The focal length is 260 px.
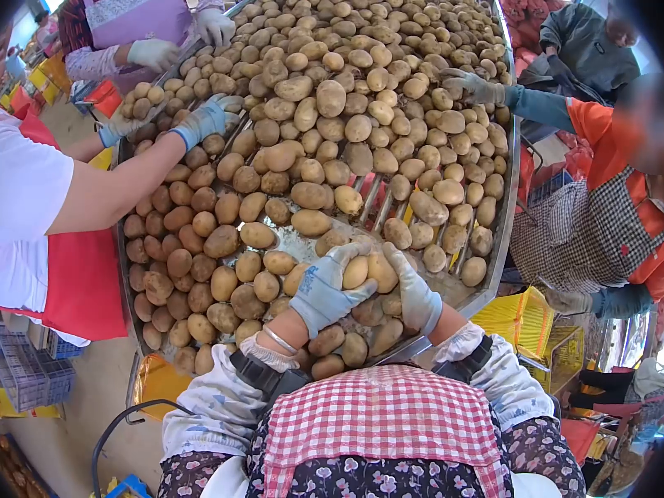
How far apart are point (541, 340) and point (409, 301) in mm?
685

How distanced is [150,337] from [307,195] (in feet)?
1.421

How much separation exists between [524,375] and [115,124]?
0.875m

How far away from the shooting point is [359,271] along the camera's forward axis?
0.333 meters

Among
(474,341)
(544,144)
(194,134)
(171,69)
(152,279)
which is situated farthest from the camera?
(544,144)

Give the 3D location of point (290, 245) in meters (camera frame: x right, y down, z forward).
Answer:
(-0.080, -0.007, 0.486)

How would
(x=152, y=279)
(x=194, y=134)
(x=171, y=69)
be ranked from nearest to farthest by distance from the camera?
(x=152, y=279) → (x=194, y=134) → (x=171, y=69)

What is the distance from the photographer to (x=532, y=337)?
591mm

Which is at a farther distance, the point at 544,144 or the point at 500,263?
the point at 544,144

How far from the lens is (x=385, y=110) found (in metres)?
0.464

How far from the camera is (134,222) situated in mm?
424

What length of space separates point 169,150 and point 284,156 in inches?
8.27

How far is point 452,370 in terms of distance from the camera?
284 mm

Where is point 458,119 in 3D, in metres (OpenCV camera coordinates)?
(0.280, -0.284, 0.455)

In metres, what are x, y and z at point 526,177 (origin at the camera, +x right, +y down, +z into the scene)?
(0.740, -0.276, 0.729)

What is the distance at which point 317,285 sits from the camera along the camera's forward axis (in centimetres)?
32.1

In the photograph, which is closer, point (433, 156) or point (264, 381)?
point (264, 381)

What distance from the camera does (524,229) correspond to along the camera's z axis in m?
0.784

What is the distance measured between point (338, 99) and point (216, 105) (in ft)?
0.841

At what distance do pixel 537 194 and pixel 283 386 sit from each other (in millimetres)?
1577

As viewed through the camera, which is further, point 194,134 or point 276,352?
point 194,134

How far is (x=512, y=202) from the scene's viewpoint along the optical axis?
48.6cm

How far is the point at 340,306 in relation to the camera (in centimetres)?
32.1
